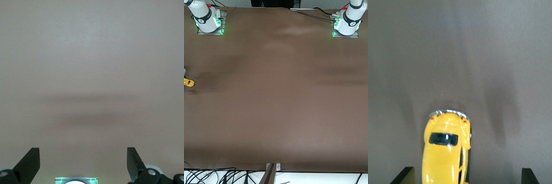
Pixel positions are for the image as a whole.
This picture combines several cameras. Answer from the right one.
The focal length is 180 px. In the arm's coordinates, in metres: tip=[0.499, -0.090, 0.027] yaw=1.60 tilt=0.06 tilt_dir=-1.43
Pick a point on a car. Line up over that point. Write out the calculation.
Car: at (446, 164)
Where the gripper would land: (473, 157)
Gap right in the image ≈ -0.022 m
Gap up in the image ≈ 0.008 m, ignoring height (the point only appears below the landing spot because of the viewpoint)
Image right, in the arm's axes = (cos(yaw), sin(yaw)) = (cos(1.60), sin(1.60)) = (-0.029, 1.000)
Image up, in the arm's axes = (-sin(yaw), cos(yaw)) = (-1.000, -0.029)
Move = gap right · image right + gap up · image up = -0.022 · (-0.029, 1.000) + 0.008 · (-1.000, -0.029) = (-0.007, -0.022) m
New position = tip + move = (0.499, -0.090) + (-0.007, -0.022) = (0.492, -0.112) m
Distance to move = √((-0.007)² + (-0.022)²) = 0.023 m
Already lined up (within 0.02 m)? 0.023 ≥ 0.02, so no
